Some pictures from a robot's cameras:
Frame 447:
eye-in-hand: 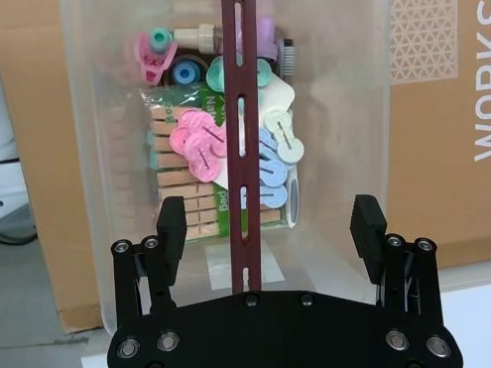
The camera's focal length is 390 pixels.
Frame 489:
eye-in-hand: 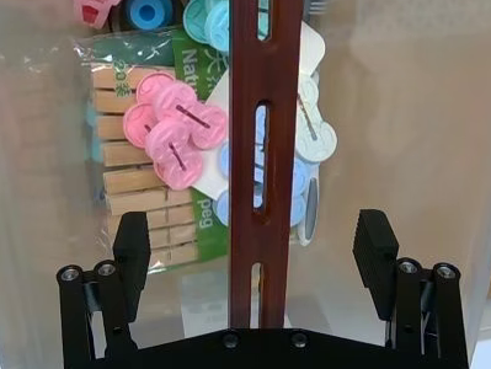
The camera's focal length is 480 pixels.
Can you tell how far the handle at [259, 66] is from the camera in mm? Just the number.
142
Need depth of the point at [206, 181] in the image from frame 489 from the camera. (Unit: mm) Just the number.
277
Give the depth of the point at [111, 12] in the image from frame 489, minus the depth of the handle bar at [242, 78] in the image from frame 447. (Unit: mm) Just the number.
49
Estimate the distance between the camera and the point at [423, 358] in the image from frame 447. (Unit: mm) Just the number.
106
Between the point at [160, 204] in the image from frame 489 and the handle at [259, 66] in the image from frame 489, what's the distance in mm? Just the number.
159
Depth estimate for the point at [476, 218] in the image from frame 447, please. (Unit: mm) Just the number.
457
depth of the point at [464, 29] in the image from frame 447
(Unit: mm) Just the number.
398
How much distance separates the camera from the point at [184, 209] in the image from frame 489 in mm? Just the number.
291
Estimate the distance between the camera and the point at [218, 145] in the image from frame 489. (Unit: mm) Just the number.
268
